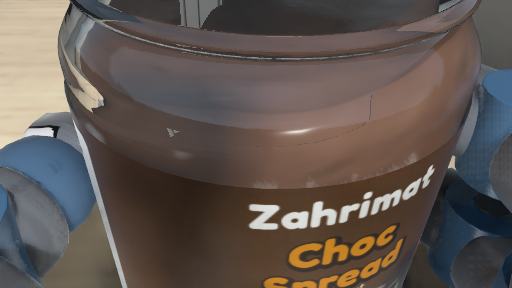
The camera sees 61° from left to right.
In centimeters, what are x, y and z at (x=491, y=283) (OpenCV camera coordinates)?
(5.0, 2.9, 9.2)

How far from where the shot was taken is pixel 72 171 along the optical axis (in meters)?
0.094

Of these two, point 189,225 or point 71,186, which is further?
point 71,186

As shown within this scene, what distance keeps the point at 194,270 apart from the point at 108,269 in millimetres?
68

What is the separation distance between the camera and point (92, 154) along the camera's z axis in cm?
7.2

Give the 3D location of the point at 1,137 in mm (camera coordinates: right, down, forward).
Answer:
(-105, -3, 180)

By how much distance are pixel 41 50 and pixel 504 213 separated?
23.4 cm

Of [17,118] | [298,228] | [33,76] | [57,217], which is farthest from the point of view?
[33,76]

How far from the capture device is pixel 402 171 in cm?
6.3

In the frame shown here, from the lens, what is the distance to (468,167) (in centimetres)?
9.5

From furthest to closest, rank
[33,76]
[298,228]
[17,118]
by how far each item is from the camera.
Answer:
[33,76]
[17,118]
[298,228]

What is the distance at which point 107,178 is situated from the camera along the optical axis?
0.072 meters

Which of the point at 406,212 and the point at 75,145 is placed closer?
the point at 406,212

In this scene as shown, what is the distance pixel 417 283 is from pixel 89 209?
3.71 inches

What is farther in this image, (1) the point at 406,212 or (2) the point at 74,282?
(2) the point at 74,282

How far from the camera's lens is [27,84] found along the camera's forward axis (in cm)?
21.3

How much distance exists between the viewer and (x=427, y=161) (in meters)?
0.066

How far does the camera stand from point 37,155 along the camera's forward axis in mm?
92

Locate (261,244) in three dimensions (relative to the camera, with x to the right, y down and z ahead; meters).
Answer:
(0.001, 0.015, 0.066)

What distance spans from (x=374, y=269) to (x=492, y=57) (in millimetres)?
193

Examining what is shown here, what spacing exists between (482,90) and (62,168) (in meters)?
0.089

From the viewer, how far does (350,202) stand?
2.48 inches
